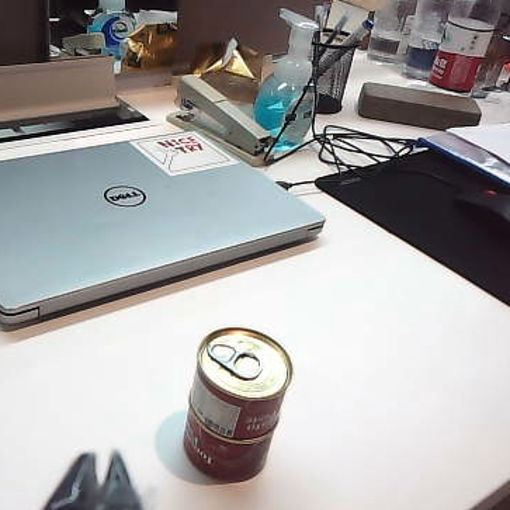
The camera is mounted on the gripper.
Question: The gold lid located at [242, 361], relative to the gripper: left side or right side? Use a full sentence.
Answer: To line up with the gold lid located at [242, 361], the gripper must shift right.

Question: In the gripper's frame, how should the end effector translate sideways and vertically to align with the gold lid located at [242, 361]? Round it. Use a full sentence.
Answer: The sideways and vertical offset from the gripper's axis to the gold lid located at [242, 361] is 5 cm to the right and 17 cm down.

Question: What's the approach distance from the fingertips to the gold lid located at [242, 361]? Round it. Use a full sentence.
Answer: In the gripper's forward direction, the gap from the tips to the gold lid located at [242, 361] measures 22 cm.

